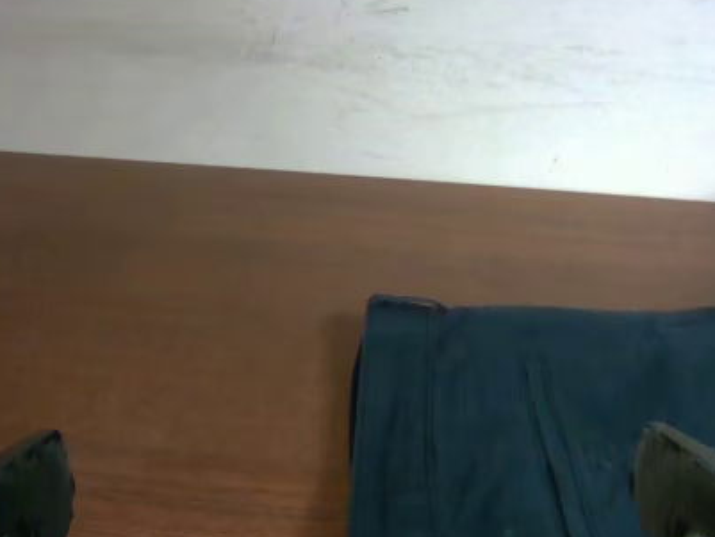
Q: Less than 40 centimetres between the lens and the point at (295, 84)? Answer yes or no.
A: No
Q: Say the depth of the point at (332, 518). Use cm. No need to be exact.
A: 29 centimetres
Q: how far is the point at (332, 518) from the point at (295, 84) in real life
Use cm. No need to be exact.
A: 45 centimetres
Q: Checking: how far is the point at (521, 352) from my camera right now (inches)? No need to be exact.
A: 15 inches
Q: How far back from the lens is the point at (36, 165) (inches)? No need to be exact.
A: 26 inches
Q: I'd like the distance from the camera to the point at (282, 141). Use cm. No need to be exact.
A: 63 centimetres
